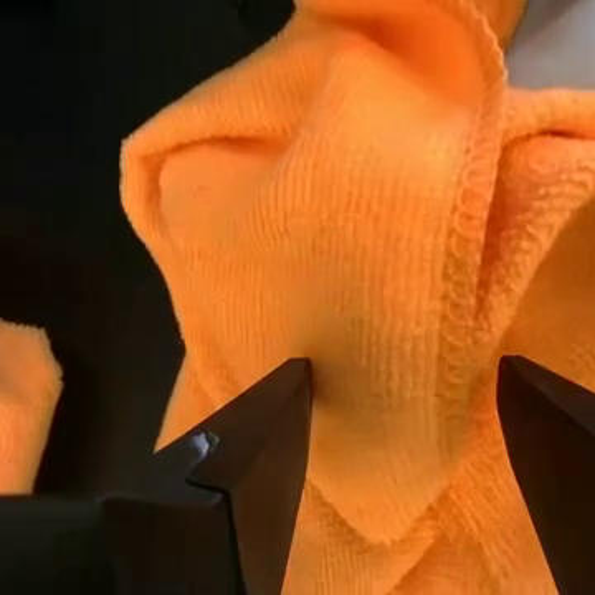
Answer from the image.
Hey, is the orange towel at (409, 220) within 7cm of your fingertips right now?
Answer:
yes
